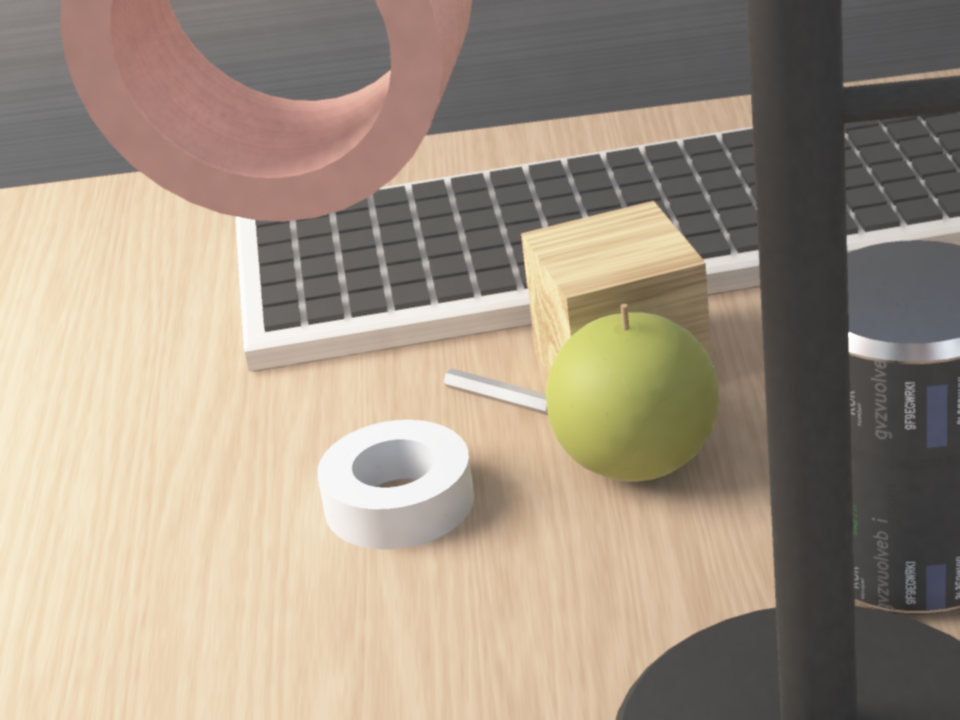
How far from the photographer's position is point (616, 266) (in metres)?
0.81

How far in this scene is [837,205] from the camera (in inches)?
20.83

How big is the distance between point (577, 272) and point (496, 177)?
17.8 cm

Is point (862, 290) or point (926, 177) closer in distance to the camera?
point (862, 290)

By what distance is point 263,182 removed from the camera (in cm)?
55.8

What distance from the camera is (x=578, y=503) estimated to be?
776 mm

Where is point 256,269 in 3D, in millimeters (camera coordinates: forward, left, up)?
(931, 102, 41)

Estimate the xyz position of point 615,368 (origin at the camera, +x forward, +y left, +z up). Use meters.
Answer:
(0.750, -0.050, -0.003)

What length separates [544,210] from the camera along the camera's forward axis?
3.088ft

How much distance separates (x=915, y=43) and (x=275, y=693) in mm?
616

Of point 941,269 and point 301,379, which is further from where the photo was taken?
point 301,379

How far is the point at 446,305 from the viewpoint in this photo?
0.89m

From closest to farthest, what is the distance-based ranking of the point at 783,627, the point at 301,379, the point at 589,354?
the point at 783,627, the point at 589,354, the point at 301,379

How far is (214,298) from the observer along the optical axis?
37.08 inches

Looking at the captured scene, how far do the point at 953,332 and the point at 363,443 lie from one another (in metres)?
0.25

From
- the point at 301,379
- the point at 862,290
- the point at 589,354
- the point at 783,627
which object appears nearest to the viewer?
the point at 783,627

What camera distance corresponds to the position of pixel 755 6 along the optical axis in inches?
19.77

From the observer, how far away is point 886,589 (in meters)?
0.69

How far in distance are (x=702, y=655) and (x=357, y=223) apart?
0.35 meters

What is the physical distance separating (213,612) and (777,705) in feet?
0.71

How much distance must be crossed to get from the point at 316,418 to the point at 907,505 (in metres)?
0.27

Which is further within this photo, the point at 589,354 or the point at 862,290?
the point at 589,354

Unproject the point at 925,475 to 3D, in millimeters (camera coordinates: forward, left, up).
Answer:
(663, -145, -38)
